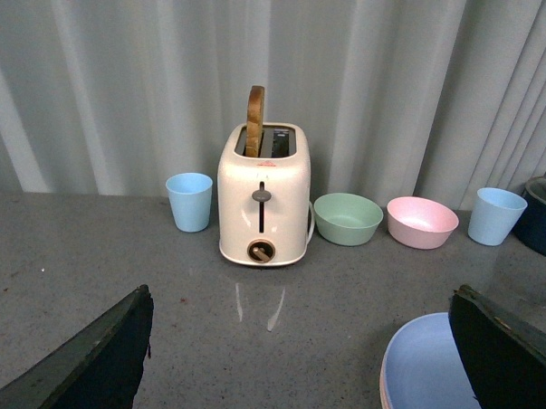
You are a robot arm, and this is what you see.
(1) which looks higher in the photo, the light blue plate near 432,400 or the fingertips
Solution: the fingertips
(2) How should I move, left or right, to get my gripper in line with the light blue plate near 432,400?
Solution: right
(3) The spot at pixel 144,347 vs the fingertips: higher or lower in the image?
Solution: lower
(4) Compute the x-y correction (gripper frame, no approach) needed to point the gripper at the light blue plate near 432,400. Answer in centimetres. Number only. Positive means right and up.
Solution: [16.0, -27.3]
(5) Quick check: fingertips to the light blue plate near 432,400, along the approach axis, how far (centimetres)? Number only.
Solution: 14.9
